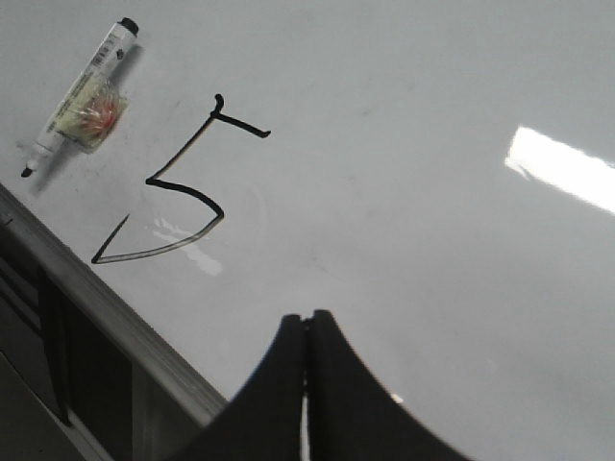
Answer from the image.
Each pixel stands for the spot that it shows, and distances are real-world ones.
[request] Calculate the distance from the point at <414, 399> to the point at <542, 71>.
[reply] 18.5 cm
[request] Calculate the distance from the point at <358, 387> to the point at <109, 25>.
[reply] 37.7 cm
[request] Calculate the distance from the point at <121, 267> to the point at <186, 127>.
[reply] 10.1 cm
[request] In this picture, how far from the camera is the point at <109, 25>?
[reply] 36.8 cm
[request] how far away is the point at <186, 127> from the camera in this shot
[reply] 31.8 cm
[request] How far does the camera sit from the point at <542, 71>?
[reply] 25.5 cm
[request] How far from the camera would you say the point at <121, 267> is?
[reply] 30.2 cm
